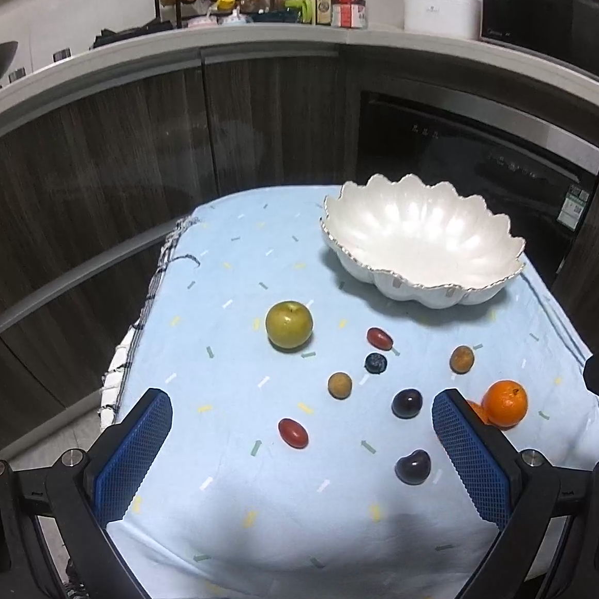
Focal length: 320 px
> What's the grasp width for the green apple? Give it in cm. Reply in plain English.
Approximately 4.6 cm.
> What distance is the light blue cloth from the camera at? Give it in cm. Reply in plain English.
19.9 cm or so.
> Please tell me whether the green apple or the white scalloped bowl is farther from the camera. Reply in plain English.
The white scalloped bowl sits farther back.
